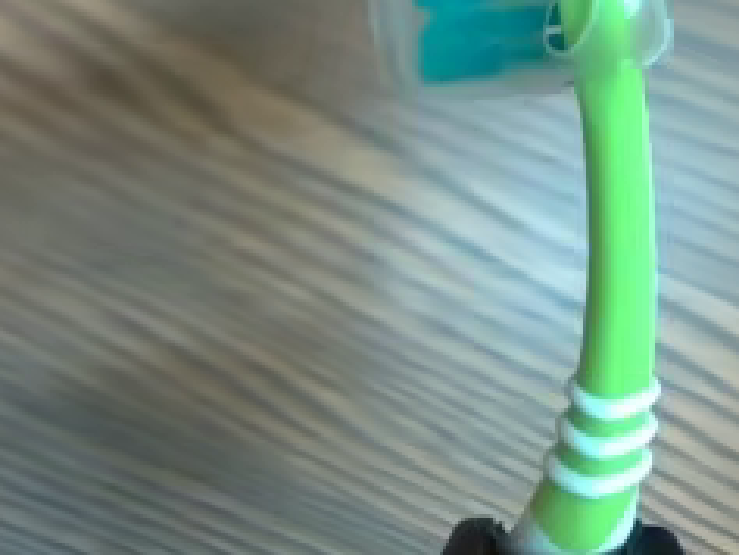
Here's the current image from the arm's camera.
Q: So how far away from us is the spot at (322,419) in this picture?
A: Approx. 0.216 meters.
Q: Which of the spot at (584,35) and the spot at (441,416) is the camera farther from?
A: The spot at (441,416).
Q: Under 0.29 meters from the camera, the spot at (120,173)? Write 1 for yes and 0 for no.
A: 1
